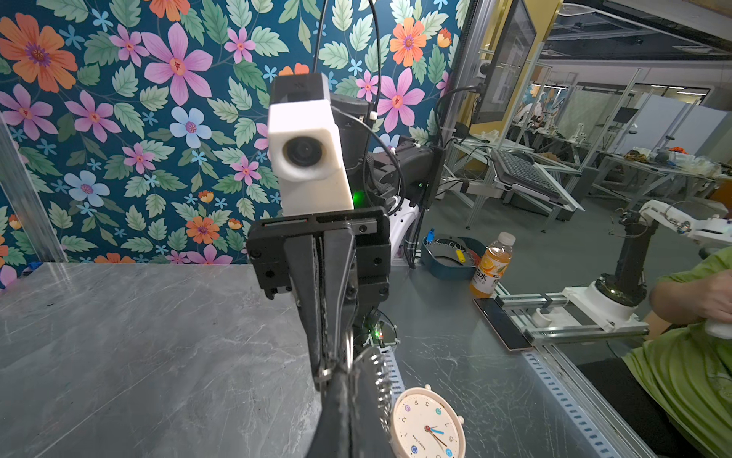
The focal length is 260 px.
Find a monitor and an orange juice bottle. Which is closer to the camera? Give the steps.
Monitor: at (517, 39), depth ≈ 54.5 cm
Orange juice bottle: at (496, 258), depth ≈ 71.6 cm
Compare the depths: 54.5 < 71.6
Answer: monitor
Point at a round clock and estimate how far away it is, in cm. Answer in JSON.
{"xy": [428, 434], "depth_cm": 43.4}
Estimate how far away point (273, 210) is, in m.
0.754
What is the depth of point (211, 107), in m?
0.597
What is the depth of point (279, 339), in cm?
57.0
